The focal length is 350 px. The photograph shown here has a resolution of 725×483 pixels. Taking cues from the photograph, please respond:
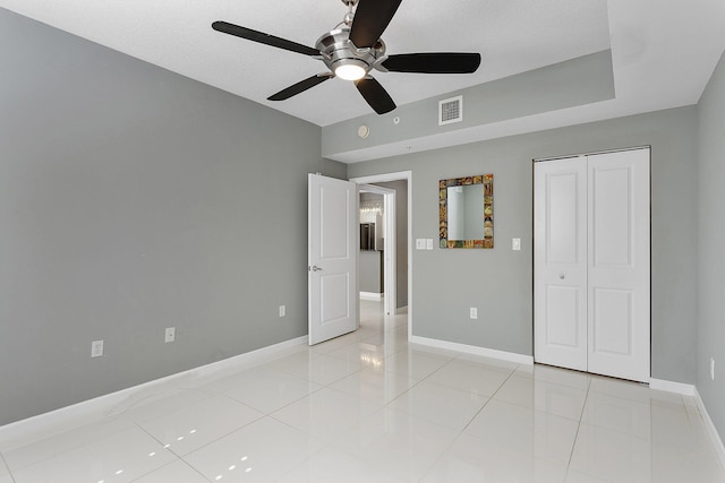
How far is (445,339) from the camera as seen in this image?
12.9 feet

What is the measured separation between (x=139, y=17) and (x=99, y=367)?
7.96ft

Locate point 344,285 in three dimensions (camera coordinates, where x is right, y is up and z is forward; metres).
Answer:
(-0.22, -0.56, 4.49)

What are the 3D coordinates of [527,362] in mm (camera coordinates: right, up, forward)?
(1590, -1169, 3422)

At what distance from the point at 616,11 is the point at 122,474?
329 centimetres

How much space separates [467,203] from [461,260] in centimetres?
62

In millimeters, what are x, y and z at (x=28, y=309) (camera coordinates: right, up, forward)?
(-2131, -434, 2266)

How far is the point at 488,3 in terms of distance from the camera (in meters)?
2.14

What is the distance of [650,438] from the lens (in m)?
2.13

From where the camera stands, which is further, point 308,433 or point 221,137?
point 221,137

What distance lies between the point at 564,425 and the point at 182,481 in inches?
88.8

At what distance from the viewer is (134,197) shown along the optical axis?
2754 millimetres

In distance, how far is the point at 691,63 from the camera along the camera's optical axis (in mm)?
2066

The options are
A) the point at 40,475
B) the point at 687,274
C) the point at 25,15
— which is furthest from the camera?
the point at 687,274

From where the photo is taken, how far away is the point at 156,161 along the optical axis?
2.90 metres

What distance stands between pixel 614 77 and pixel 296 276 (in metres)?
3.35

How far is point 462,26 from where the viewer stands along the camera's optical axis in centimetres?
237

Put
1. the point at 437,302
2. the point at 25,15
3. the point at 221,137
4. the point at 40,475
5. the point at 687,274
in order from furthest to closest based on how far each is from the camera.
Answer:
the point at 437,302, the point at 221,137, the point at 687,274, the point at 25,15, the point at 40,475

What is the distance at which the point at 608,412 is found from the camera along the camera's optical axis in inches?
96.8

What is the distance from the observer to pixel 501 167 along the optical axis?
358cm

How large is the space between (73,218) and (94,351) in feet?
3.13

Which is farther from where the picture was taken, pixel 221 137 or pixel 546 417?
pixel 221 137

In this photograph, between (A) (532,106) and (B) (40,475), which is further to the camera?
(A) (532,106)
